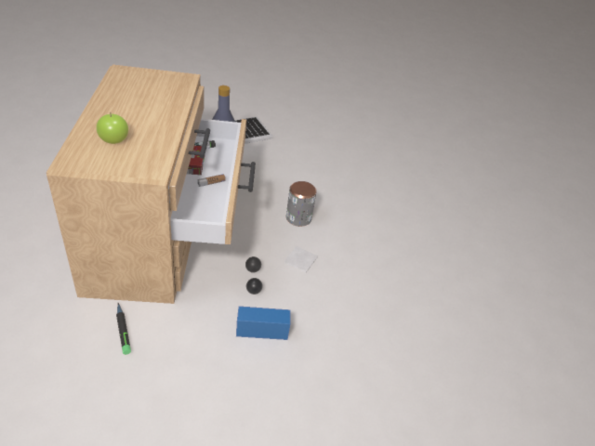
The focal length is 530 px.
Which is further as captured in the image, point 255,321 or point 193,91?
point 193,91

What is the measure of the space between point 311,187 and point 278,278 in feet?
0.904

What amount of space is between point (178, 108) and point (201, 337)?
519 mm

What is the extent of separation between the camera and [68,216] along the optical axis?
1.047 m

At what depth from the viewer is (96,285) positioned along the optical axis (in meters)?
1.182

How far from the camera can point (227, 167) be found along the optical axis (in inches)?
52.35

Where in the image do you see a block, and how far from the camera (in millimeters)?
(263, 322), 1140 millimeters

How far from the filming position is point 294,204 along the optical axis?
4.661 ft

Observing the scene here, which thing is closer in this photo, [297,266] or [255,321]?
[255,321]

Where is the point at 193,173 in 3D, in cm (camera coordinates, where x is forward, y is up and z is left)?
(128.9, 12.1, 25.2)

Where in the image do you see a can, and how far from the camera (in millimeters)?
[300,203], 1411 millimeters

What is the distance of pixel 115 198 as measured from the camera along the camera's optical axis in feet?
3.331

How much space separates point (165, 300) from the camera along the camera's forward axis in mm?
1216

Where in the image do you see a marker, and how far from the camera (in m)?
(123, 331), 1.134 m

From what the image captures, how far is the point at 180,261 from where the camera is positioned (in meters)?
1.215

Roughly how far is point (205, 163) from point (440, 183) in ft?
2.599

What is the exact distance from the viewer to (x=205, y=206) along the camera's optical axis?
3.970 ft

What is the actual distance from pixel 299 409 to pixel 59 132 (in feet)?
3.835

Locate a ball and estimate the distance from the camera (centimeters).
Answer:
(254,285), 124.4 centimeters

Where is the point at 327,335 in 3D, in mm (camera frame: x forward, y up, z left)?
(1203, -259, -70)

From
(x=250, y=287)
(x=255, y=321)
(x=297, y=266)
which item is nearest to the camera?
(x=255, y=321)
